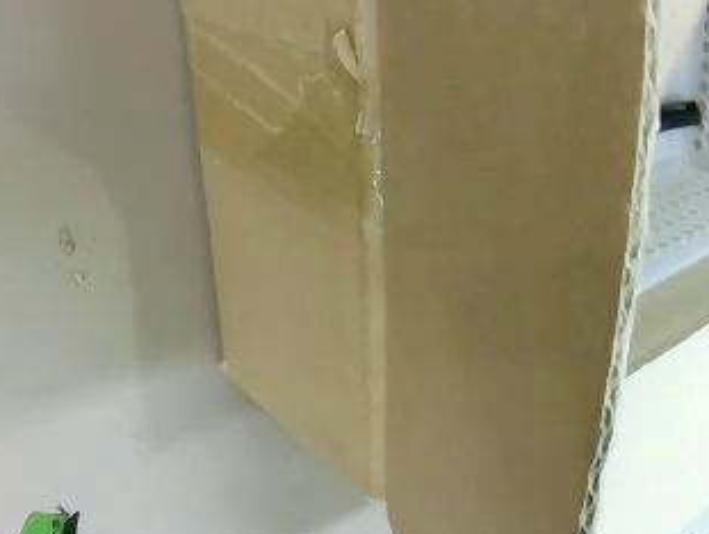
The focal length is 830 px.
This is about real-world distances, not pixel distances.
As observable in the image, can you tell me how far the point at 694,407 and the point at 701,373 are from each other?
2.0 cm

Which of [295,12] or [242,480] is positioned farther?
[242,480]

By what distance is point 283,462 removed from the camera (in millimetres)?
381

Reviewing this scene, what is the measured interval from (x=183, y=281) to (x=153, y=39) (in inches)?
3.68

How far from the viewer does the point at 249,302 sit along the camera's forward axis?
0.929 ft

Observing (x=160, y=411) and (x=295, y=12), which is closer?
(x=295, y=12)

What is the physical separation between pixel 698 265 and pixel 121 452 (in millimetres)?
291

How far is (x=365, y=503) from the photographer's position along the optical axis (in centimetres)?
43.5

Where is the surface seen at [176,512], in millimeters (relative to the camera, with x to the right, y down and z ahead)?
(-77, 108, 347)

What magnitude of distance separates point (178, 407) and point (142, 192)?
0.309 ft

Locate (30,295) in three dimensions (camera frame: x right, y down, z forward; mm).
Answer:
(-111, 9, 270)

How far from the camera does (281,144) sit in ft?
0.738

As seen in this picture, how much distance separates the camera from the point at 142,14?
0.268 meters

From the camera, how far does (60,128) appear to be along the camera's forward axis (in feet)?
0.856

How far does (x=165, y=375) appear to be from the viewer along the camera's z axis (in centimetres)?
32.0

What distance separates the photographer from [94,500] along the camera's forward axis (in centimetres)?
31.5

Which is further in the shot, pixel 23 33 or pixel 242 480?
pixel 242 480

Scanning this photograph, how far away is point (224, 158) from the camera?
0.271 metres

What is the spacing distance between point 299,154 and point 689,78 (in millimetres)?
315

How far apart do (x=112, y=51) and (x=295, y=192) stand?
0.093 metres

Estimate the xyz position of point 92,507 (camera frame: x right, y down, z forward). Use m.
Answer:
(-0.106, 0.098, 0.315)
